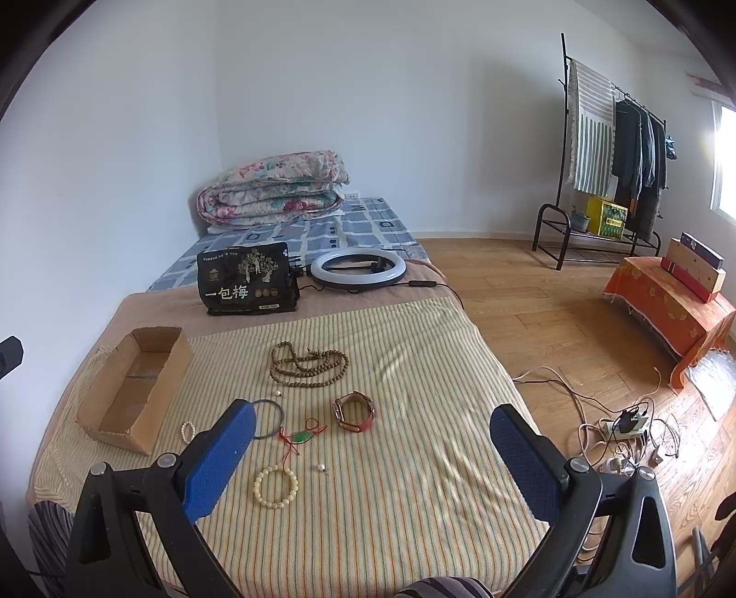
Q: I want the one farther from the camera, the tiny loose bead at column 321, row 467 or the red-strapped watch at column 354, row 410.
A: I think the red-strapped watch.
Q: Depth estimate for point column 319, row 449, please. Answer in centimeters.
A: It's roughly 34.3cm from the lens.
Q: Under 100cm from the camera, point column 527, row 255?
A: No
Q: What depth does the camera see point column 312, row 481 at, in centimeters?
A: Looks like 30.4cm.
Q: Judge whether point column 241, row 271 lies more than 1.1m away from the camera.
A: No
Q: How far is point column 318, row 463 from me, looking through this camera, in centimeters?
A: Looks like 32.5cm.
